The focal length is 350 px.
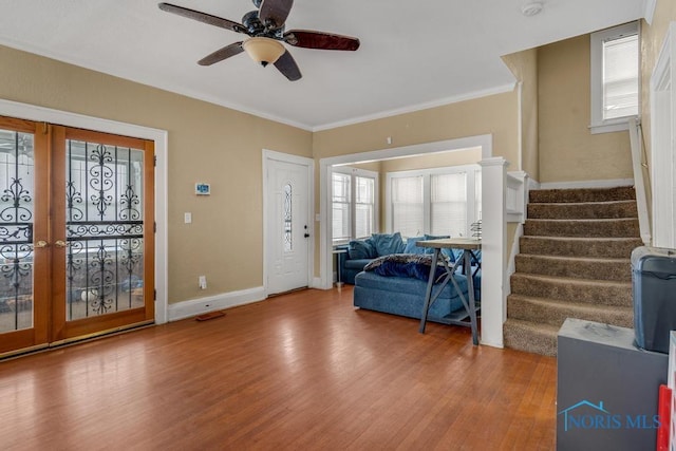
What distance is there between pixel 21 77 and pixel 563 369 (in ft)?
14.7

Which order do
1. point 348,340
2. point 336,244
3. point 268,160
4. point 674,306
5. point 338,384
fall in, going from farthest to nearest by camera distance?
point 336,244
point 268,160
point 348,340
point 338,384
point 674,306

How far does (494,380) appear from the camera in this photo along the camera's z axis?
2553 millimetres

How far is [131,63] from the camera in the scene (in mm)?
3494

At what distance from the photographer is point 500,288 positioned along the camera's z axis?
3225mm

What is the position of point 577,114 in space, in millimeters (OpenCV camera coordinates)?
(3500, -1622, 5098)

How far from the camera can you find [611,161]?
16.0 ft

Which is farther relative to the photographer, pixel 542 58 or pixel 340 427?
pixel 542 58

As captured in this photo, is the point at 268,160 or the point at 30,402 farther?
the point at 268,160

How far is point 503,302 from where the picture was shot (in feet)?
10.6

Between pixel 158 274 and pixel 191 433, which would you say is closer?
pixel 191 433

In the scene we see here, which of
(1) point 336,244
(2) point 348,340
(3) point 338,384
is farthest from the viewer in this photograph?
(1) point 336,244

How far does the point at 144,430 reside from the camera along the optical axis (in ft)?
6.47

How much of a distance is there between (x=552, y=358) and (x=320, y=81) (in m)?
3.57

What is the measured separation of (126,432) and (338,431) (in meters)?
1.19

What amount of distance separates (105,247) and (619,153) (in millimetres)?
6521

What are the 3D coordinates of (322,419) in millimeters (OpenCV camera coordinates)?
(-91, 1150, 2062)

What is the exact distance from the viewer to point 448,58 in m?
3.45

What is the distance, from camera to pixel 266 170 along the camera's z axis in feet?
16.9

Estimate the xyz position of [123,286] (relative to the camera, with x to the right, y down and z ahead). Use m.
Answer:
(-2.31, 0.66, 3.74)

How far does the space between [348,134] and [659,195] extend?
154 inches

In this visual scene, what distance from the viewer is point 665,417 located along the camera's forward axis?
1212mm

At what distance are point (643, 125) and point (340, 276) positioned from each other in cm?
460
